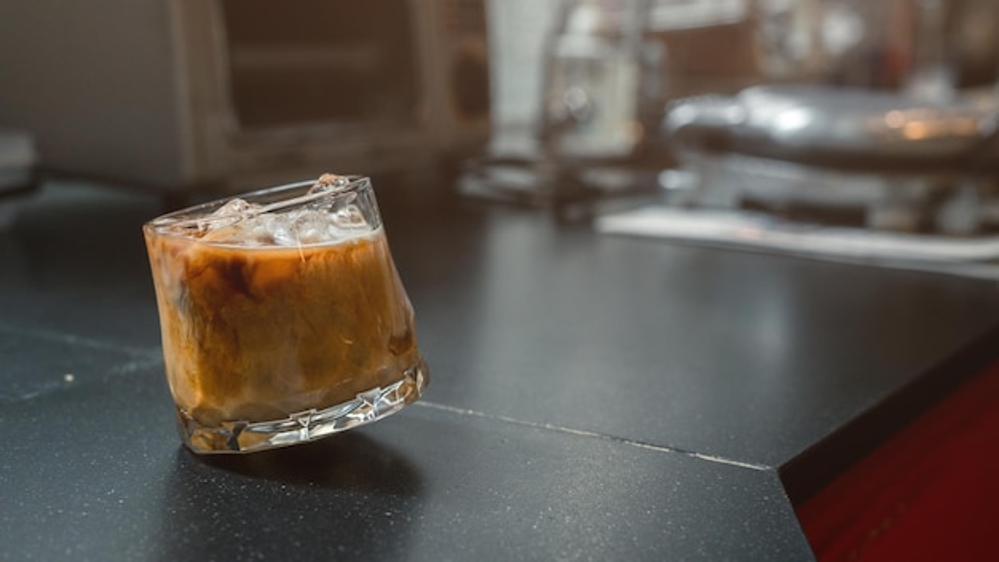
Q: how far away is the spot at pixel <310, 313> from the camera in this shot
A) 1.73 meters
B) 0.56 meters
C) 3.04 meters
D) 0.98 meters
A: B
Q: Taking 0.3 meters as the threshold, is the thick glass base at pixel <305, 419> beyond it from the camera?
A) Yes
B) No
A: A
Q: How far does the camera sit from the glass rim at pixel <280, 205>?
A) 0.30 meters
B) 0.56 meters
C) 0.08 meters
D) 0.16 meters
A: B
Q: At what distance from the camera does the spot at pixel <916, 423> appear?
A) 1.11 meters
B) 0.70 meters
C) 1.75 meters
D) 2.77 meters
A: B
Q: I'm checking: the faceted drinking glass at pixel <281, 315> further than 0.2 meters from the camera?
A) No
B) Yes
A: B
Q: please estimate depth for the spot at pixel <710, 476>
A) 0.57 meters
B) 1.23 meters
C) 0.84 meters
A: A
